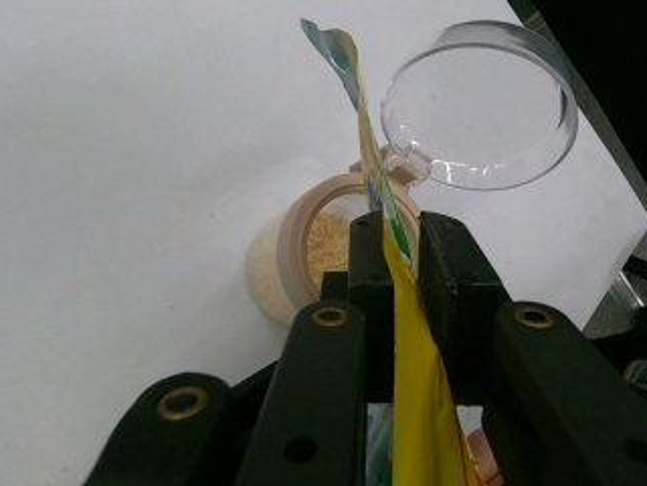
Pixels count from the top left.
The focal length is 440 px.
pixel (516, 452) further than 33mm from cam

yes

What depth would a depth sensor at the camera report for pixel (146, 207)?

266mm

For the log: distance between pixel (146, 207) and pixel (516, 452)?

246mm

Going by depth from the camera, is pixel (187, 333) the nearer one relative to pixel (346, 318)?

no

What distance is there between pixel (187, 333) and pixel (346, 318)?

210mm

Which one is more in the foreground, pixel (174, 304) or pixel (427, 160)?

pixel (427, 160)

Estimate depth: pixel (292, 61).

313mm

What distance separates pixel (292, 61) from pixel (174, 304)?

183mm

